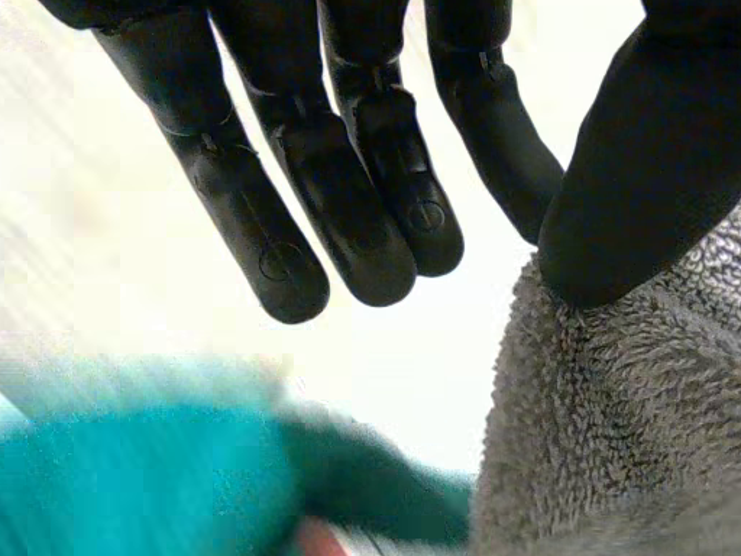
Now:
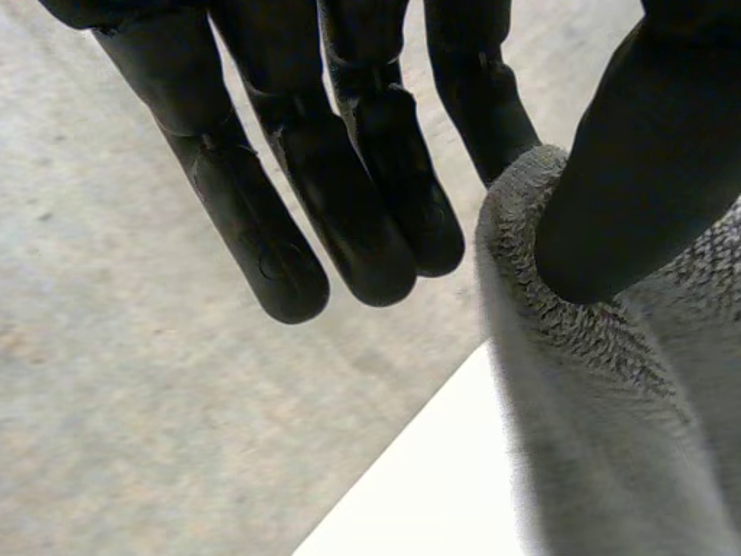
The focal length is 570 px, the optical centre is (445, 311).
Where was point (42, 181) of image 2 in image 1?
out of view
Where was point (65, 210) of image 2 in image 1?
out of view
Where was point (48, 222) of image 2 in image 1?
out of view
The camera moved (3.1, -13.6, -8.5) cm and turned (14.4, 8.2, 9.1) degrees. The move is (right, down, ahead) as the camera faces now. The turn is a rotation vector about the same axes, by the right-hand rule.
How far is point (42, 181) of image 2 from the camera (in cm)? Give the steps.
Match in image 1: out of view, so can't triangulate
Estimated depth ≈ 62.8 cm
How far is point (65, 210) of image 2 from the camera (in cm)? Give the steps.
Match in image 1: out of view, so can't triangulate
Estimated depth ≈ 63.7 cm
